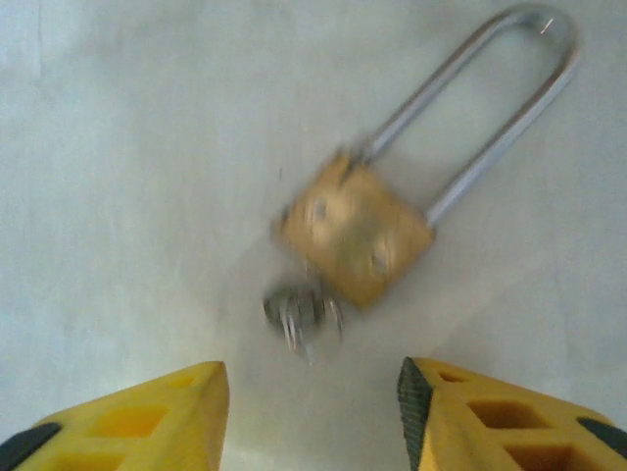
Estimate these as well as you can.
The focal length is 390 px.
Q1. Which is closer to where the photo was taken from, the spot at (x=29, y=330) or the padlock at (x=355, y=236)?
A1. the padlock at (x=355, y=236)

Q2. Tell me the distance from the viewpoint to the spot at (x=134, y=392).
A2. around 2.9 inches

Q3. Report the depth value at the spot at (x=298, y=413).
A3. around 3.9 inches

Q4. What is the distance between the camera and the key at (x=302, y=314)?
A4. around 3.9 inches

